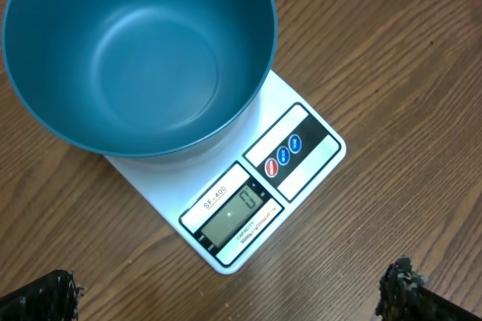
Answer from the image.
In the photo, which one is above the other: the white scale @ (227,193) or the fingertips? The white scale @ (227,193)
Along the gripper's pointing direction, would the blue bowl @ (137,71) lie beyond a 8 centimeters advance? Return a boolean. True
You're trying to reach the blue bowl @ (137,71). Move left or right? Left
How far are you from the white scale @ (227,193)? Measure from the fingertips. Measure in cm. 16.3 centimeters
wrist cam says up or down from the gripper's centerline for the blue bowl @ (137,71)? Up
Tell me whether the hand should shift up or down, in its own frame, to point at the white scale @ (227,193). Down
